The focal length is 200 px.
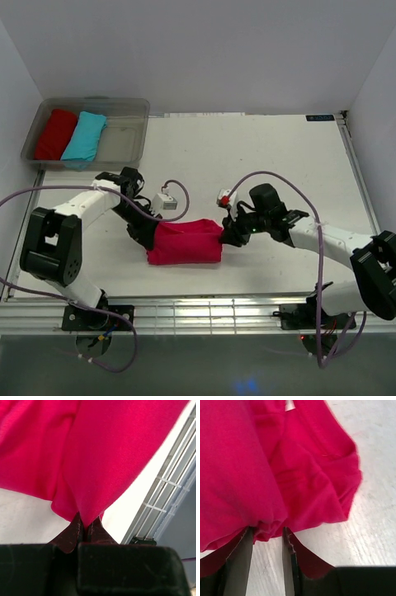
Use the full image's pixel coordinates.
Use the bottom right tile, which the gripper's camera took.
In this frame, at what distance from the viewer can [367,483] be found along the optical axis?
0.651ft

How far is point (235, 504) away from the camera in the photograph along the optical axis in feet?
0.501

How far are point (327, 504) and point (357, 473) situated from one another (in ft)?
0.132

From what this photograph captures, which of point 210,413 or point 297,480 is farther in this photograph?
point 297,480

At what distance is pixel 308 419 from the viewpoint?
0.207m

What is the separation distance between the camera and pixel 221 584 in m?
0.061

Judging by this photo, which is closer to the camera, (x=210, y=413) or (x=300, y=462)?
(x=210, y=413)

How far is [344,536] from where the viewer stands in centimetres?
19.5

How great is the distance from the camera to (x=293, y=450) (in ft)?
0.652

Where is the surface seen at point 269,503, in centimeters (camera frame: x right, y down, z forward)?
(-2.3, 0.4, 15.6)

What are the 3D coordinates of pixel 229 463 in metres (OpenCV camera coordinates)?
(-0.054, -0.027, 0.155)

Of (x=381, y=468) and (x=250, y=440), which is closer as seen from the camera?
(x=250, y=440)

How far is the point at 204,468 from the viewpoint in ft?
0.510

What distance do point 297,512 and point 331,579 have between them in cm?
15.3

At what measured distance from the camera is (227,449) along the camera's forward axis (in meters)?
0.158

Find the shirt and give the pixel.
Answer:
[229,470]

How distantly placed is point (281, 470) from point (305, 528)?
0.060 m

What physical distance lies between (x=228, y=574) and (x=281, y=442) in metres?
0.156
